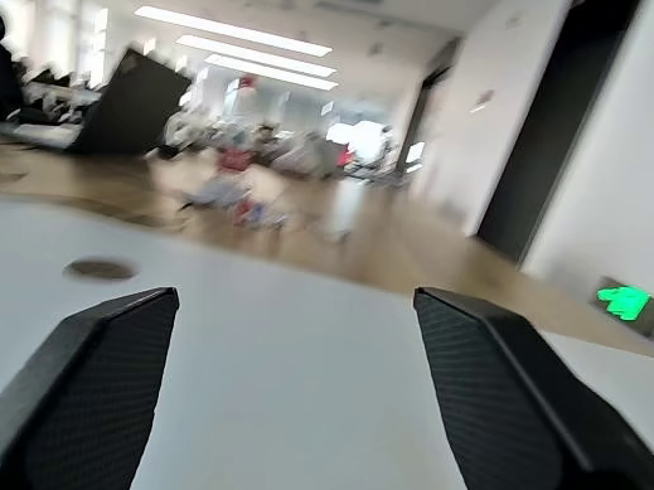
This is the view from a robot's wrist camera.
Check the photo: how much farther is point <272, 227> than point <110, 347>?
51.2 centimeters.

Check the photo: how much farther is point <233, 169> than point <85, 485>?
76.9 centimeters.

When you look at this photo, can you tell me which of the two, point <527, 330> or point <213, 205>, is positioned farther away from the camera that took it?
Point <213, 205>.

